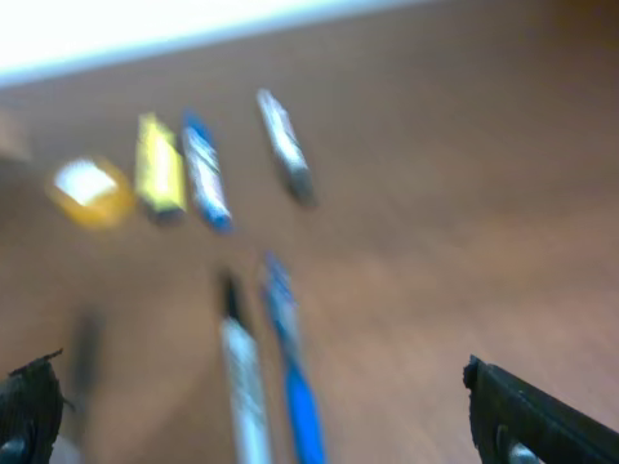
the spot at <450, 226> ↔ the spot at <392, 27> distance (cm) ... 32.4
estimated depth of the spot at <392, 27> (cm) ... 51.7
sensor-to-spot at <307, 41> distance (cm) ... 50.4
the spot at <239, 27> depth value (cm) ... 54.4
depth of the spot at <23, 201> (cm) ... 33.6
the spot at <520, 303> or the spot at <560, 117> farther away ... spot at <560, 117>
